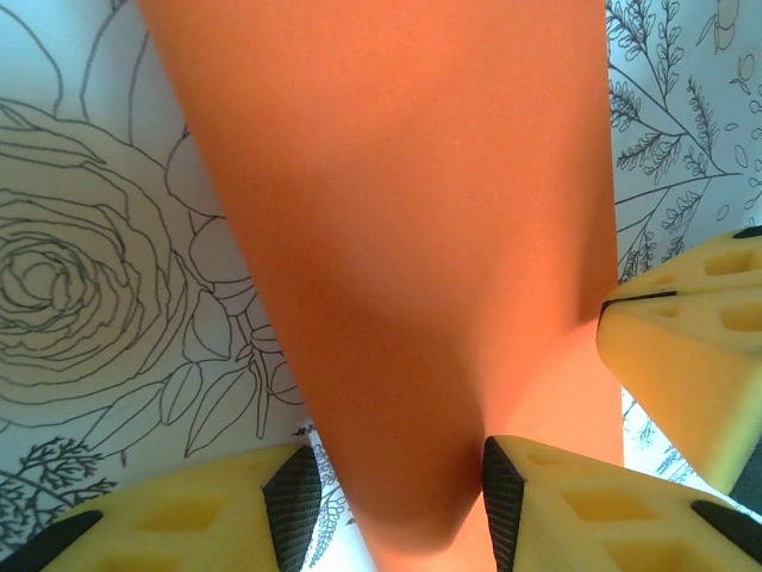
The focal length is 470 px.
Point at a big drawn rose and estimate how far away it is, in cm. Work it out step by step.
Location: (101, 283)
Edges: (101, 130), (101, 408)
Span in the image = 408 - 130 = 278 px
True span ≈ 4.1 cm
Depth = focal length * true span / span in the image = 470 * 4.1 / 278 = 6.9 cm
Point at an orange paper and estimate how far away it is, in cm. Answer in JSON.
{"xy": [406, 154], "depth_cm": 8.0}
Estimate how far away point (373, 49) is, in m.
0.071
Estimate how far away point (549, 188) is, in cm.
10.0
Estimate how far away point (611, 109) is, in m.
0.108
